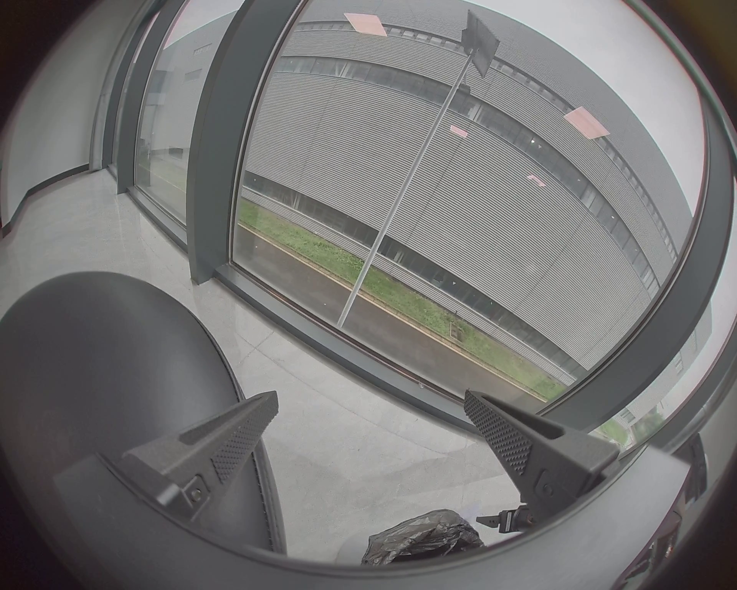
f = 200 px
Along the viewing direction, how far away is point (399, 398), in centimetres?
approximately 62.7 centimetres
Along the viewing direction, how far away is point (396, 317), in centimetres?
approximately 59.9 centimetres
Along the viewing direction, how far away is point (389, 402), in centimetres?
approximately 60.5 centimetres
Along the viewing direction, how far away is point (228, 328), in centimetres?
approximately 57.2 centimetres
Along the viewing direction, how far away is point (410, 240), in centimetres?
approximately 48.0 centimetres
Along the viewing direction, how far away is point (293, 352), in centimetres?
approximately 61.4 centimetres
